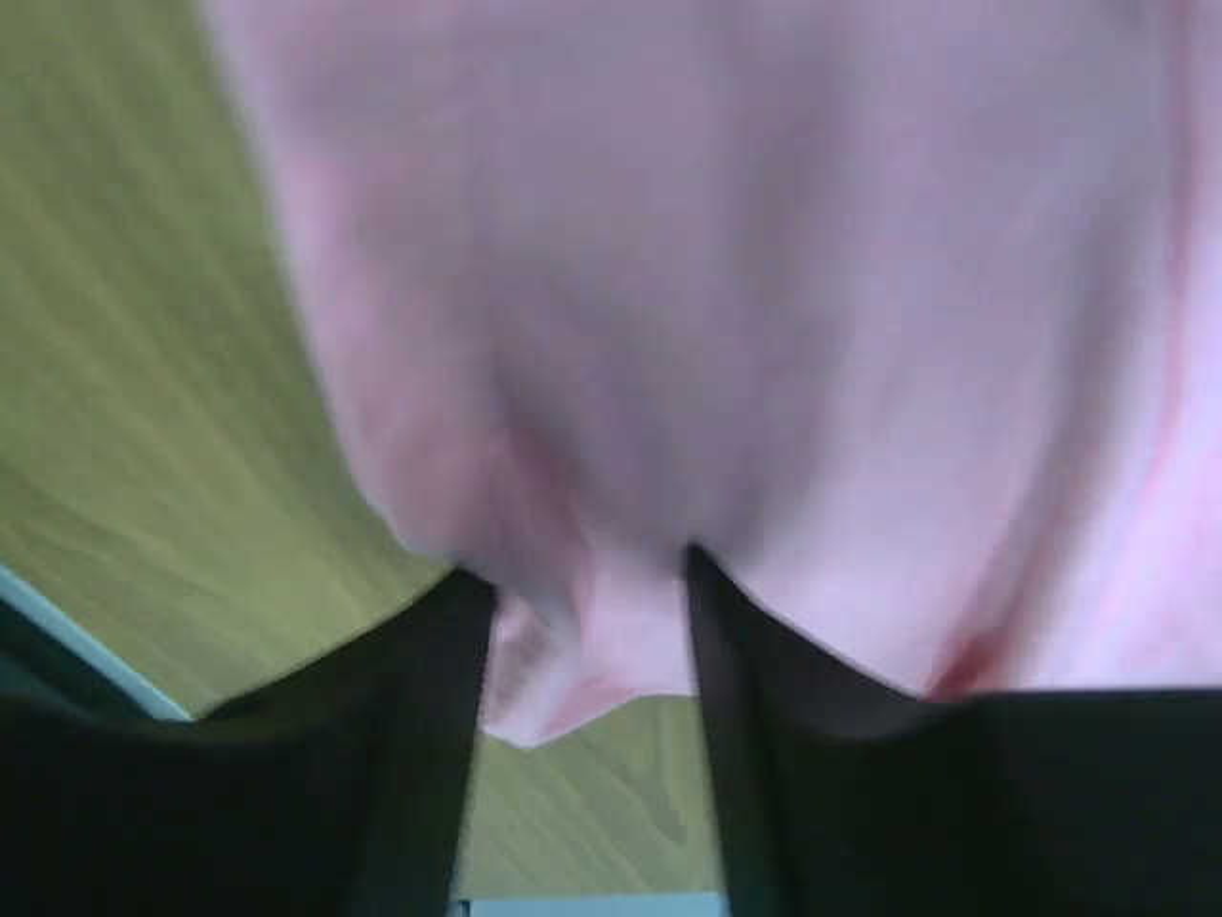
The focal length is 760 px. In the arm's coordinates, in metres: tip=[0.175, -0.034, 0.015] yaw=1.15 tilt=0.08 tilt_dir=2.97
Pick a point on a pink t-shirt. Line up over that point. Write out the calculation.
Pink t-shirt: pixel (825, 291)
Where the gripper would land: (588, 561)
Gap right in the picture ≈ 0.035 m
Gap up in the picture ≈ 0.064 m
Picture right, in the arm's axes = (cos(yaw), sin(yaw)) = (cos(1.15), sin(1.15)) = (0.408, 0.913)
Picture up, in the arm's axes = (-sin(yaw), cos(yaw)) = (-0.913, 0.408)
Move = gap right × picture right + gap up × picture up = 0.035 × (0.408, 0.913) + 0.064 × (-0.913, 0.408) = (-0.044, 0.058) m
New position = tip + move = (0.175, -0.034) + (-0.044, 0.058) = (0.131, 0.024) m
Distance to move = √((-0.044)² + 0.058²) = 0.073 m
Lined up before the move (within 0.02 m)? 0.073 ≥ 0.02, so no
